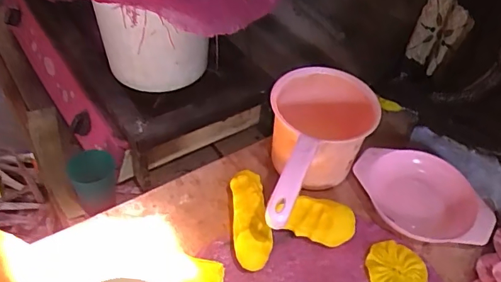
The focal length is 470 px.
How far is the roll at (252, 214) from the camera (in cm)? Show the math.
Edge pixels: (247, 169), (255, 271)
Actual span ≈ 13.1 cm
Span in pixels = √((255 - 247)² + (271 - 169)²) = 102 px
Distance = focal length · actual span / span in pixels = 470 · 13.1 / 102 = 60.4 cm
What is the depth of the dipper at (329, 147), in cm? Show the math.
Edge pixels: (283, 75), (282, 227)
Actual span ≈ 20.0 cm
Span in pixels = √((283 - 282)² + (227 - 75)²) = 152 px
Distance = focal length · actual span / span in pixels = 470 · 20.0 / 152 = 61.8 cm
